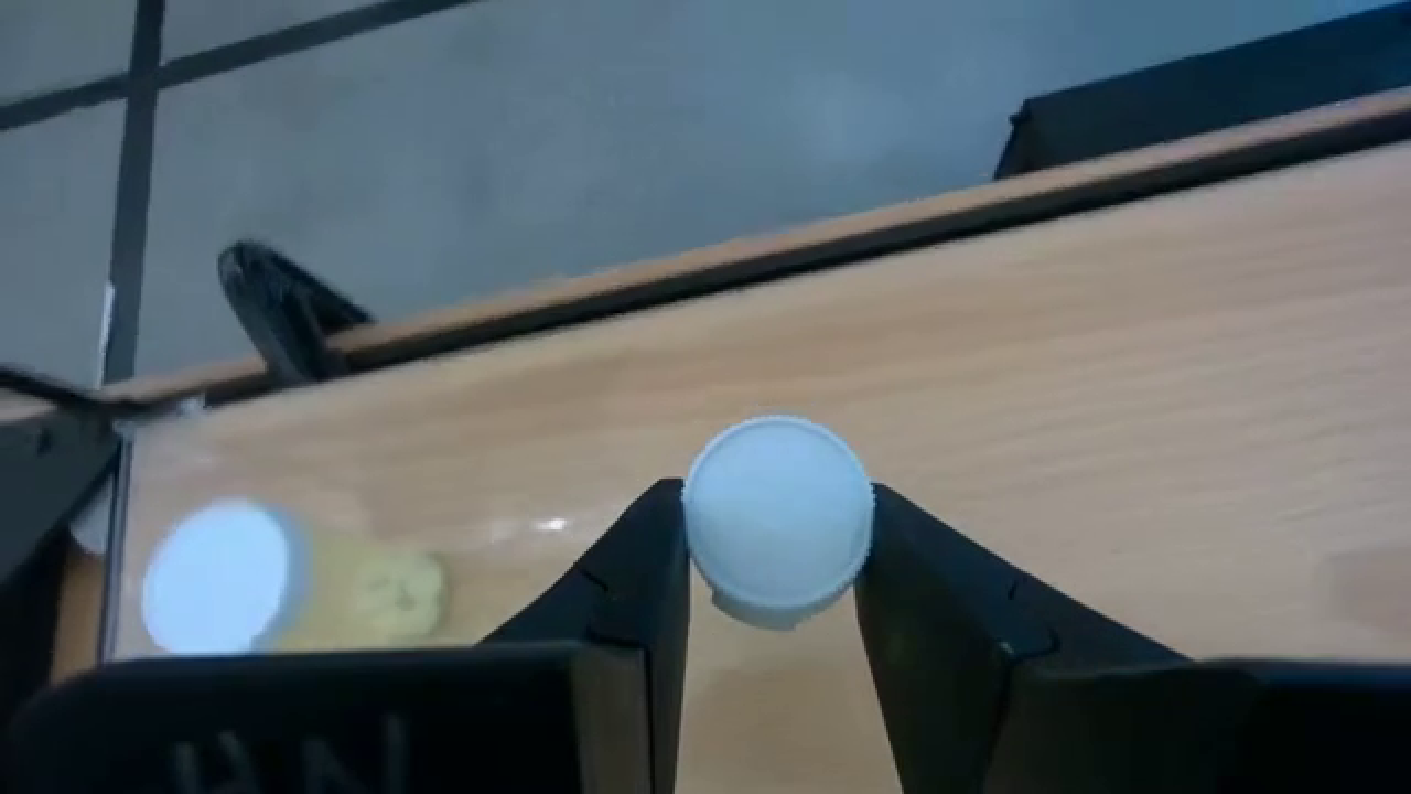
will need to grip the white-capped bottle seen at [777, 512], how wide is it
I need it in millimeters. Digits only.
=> 26
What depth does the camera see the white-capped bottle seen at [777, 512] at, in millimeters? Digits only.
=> 94
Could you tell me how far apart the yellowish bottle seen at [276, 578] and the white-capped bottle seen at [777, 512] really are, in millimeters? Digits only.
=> 85
